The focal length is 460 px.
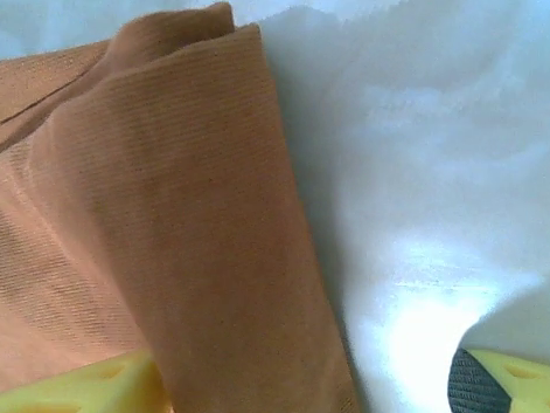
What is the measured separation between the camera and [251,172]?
0.270 ft

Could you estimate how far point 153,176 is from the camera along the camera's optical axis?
3.03 inches

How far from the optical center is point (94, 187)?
0.258ft

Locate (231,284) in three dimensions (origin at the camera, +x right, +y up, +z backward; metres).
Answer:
(-0.008, -0.014, -0.085)

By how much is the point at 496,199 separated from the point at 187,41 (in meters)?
0.06

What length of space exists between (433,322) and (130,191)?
63mm

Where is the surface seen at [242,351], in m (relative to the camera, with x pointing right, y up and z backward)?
(-0.006, -0.027, -0.088)

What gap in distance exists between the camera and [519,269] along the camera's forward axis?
0.08 meters

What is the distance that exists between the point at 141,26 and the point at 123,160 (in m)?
0.02

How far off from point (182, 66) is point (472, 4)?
4.7 cm

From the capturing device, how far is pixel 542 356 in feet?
0.27

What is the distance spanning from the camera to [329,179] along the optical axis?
9.3cm

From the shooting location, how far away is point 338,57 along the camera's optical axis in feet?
0.27

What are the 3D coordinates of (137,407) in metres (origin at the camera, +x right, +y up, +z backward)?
(-0.023, -0.034, -0.081)

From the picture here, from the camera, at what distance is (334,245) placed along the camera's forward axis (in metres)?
0.10

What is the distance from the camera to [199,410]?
0.295 feet

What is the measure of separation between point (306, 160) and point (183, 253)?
0.101 feet
